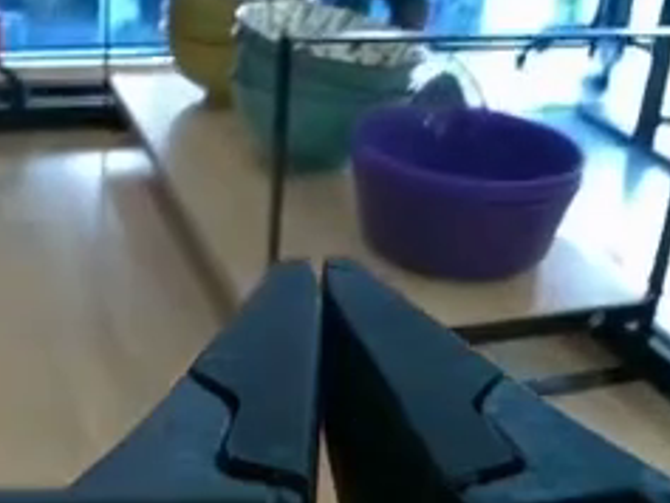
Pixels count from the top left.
| the purple mini bowl at (462, 210) est. width | 10.0 cm |
| the purple mini bowl at (462, 210) observed depth | 42.4 cm |
